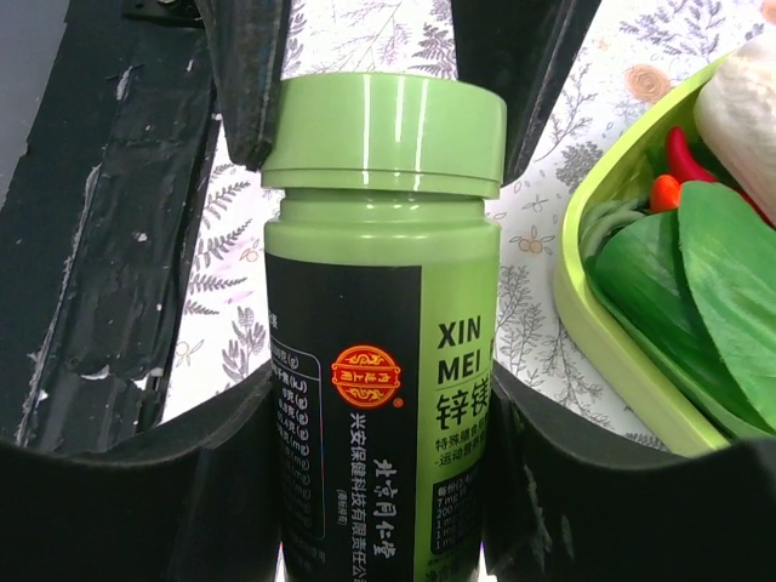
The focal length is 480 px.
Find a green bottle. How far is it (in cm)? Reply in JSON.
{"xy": [386, 163], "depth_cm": 7.7}
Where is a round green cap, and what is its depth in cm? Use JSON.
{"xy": [354, 130], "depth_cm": 7.6}
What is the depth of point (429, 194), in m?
0.08
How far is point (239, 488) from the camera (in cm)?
8.7
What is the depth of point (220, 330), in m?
0.30
